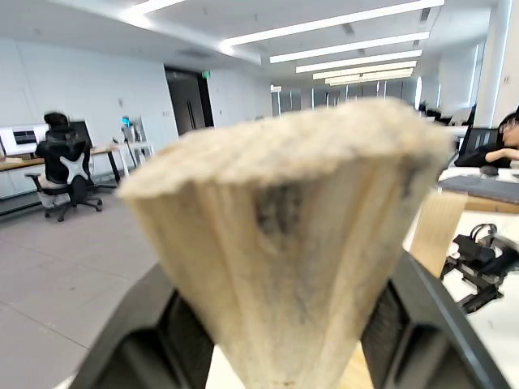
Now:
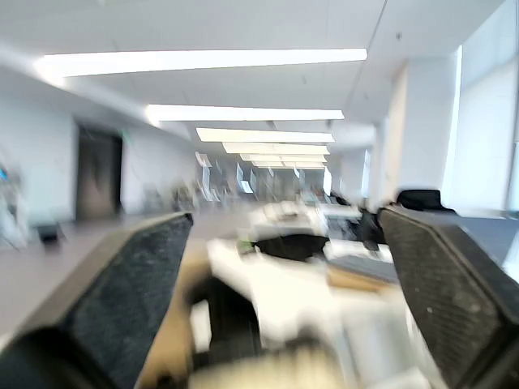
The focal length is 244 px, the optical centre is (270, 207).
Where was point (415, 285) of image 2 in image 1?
on the gripper
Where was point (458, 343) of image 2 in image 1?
on the gripper
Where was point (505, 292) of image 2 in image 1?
on the gripper
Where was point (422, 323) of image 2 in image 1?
on the gripper
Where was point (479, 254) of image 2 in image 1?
on the gripper
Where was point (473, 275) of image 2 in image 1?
on the gripper
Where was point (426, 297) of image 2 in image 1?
on the gripper
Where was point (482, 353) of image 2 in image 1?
on the gripper
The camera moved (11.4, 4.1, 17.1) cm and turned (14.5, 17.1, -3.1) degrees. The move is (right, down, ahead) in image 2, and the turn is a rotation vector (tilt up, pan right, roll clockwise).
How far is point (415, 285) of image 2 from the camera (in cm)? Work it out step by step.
Same point in image 1: it moves with the camera, so can't triangulate
Estimated depth ≈ 7.2 cm
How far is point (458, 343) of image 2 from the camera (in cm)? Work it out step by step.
Same point in image 1: it moves with the camera, so can't triangulate
Estimated depth ≈ 5.5 cm
